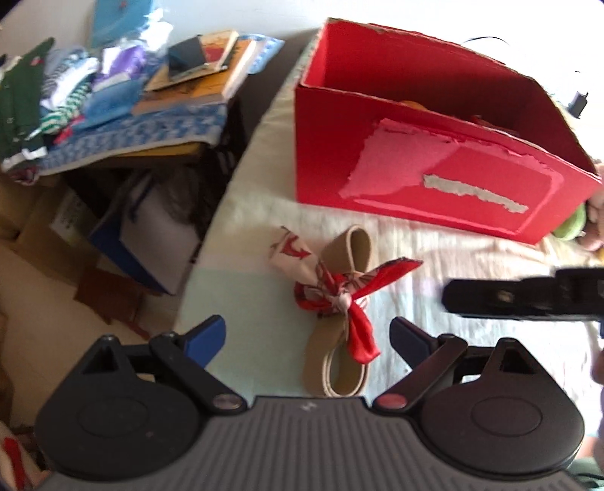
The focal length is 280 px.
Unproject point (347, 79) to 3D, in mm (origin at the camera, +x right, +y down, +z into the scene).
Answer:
(49, -227, 323)

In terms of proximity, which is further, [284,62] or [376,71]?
[284,62]

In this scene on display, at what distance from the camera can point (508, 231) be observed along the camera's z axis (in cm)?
25.5

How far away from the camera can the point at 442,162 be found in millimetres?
196

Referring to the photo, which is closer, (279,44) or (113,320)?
(279,44)

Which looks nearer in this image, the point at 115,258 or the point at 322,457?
the point at 322,457

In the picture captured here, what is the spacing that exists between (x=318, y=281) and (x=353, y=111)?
11.8 centimetres

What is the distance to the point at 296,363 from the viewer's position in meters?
0.208

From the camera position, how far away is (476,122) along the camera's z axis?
0.296m

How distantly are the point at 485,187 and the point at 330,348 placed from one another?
0.608ft

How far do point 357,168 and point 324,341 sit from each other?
0.137 meters

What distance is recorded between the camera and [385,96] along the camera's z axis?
336mm

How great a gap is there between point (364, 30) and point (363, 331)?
32.3 centimetres

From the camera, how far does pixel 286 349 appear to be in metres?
0.213

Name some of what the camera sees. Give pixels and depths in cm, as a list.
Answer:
- bed [264,302]: 23.1 cm
- side table [151,151]: 34.5 cm
- beige belt [340,363]: 20.0 cm
- red cardboard box [434,159]: 19.4 cm

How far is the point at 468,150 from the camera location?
0.178 metres

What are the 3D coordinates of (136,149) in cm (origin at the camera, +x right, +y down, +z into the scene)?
(-26.4, -15.3, 34.5)

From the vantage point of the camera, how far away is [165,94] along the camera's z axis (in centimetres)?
38.9
